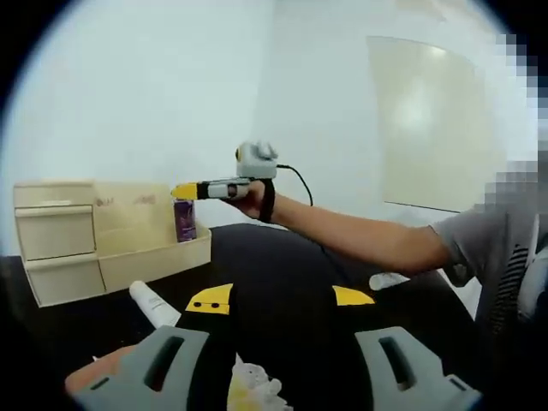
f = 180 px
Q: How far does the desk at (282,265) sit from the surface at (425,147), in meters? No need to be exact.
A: Somewhere around 0.58 m.
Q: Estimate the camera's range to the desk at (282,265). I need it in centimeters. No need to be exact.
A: Approximately 35 cm.
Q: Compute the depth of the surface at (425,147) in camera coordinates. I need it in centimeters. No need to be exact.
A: Depth: 43 cm.
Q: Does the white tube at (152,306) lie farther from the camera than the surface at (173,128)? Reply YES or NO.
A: NO
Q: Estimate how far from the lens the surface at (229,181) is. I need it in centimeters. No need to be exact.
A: 28 cm, roughly.
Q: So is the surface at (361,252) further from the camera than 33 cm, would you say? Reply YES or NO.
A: NO
